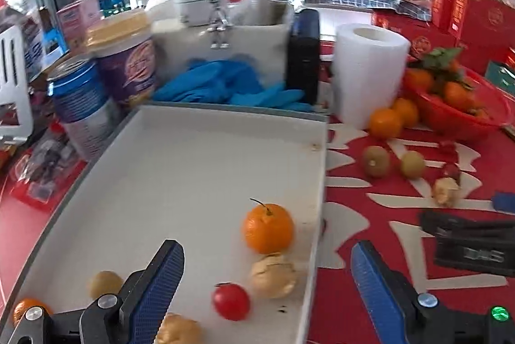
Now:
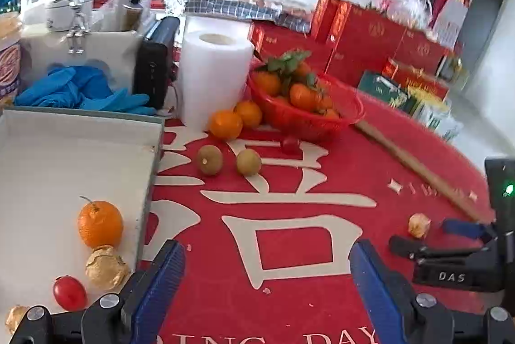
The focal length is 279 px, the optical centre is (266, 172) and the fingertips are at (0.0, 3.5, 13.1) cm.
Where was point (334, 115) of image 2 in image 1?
[485, 116]
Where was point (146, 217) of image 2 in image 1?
[320, 221]
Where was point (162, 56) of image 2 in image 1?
[315, 50]
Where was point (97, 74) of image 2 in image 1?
[244, 69]
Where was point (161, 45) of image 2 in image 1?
[313, 39]
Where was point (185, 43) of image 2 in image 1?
[340, 37]
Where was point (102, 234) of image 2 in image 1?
[275, 240]
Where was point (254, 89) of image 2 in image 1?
[411, 86]
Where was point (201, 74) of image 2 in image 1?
[359, 70]
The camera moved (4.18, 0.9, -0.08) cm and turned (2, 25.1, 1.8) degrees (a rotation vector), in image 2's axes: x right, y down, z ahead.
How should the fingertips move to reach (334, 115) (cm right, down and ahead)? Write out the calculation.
In image 1: (485, 116)
Lens distortion: too large to triangulate
Depth by eye ≈ 34.5 cm
Right of the camera ≈ 8.7 cm
Down from the camera ≈ -7.2 cm
Offset = (right, down, depth) - fingertips = (8.7, -7.2, 34.5) - (0.0, 3.5, 13.1) = (8.7, -10.7, 21.4) cm
Would closing now pinch that exact spot? no
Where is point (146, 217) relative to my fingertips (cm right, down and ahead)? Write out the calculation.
In image 1: (320, 221)
Lens distortion: too large to triangulate
Depth by eye ≈ 19.0 cm
Right of the camera ≈ -8.9 cm
Down from the camera ≈ 3.3 cm
Offset = (right, down, depth) - fingertips = (-8.9, 3.3, 19.0) - (0.0, 3.5, 13.1) = (-8.9, -0.2, 5.9) cm
Would closing now pinch that exact spot? no
